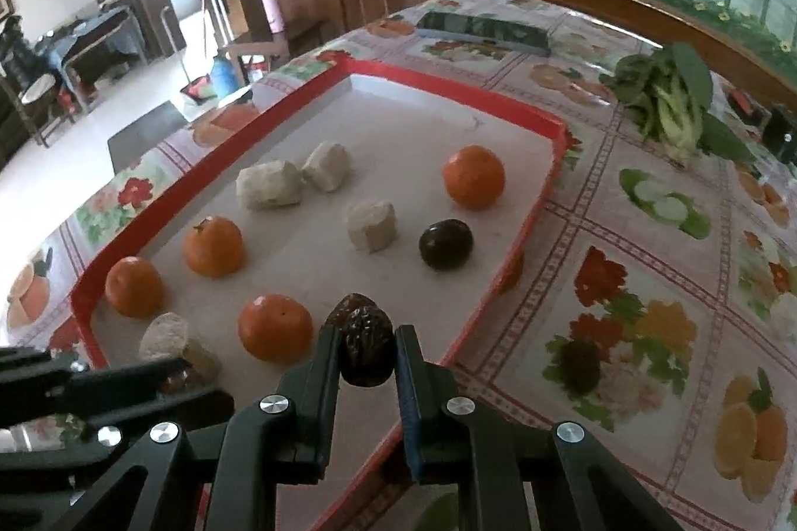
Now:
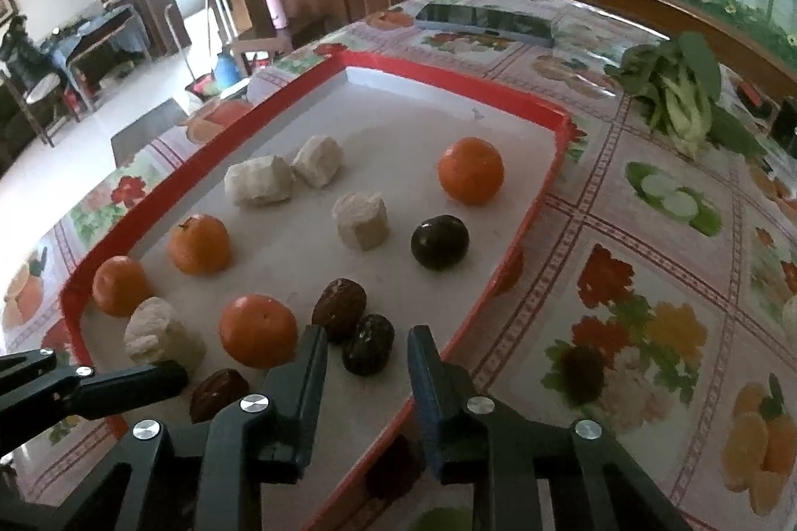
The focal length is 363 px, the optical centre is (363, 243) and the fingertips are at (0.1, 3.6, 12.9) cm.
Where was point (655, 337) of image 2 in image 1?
[647, 333]
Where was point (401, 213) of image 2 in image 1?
[408, 216]
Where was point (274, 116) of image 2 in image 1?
[281, 121]
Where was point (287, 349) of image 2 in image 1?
[304, 345]
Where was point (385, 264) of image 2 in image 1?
[393, 265]
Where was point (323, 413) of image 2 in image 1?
[339, 411]
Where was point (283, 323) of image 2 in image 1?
[300, 320]
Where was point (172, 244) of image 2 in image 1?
[187, 245]
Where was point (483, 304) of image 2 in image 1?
[488, 302]
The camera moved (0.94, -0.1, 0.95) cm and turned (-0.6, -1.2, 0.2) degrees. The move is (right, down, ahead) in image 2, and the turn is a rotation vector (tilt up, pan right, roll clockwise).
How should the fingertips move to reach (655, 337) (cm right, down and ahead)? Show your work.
Same point in image 1: (647, 333)
Lens distortion: too large to triangulate
Estimated depth: about 13.1 cm
Right of the camera: about 14.4 cm
Down from the camera: about 4.7 cm
Offset = (right, down, depth) - fingertips = (14.4, 4.7, 13.1) - (0.1, 3.6, 12.9) = (14.3, 1.1, 0.2) cm
Between the fingers? no
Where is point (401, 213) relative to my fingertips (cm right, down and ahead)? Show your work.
Same point in image 1: (408, 216)
Lens distortion: small
Corrected for the turn = (408, 216) rotated by (0.6, 1.2, -0.2) degrees = (416, 212)
Shift in x = 416 - 401 = 15 px
Pixels from centre = 416 - 363 = 53 px
Depth = (focal length * move right - pixels from centre * move ahead) / shift = (363 * 0.94 - 53 * 0.95) / 15 = (341.22 - 50.35) / 15 = 290.87 / 15 = 19.4 cm
Right of the camera = (x - centre x) * depth / focal length = (401 - 363) * 19.4 / 363 = 2.0 cm
Down from the camera = (y - centre y) * depth / focal length = (213 - 243) * 19.4 / 363 = -1.6 cm
Offset = (right, down, depth) - fingertips = (2.0, -1.6, 19.4) - (0.1, 3.6, 12.9) = (1.9, -5.2, 6.5) cm
Between the fingers? no
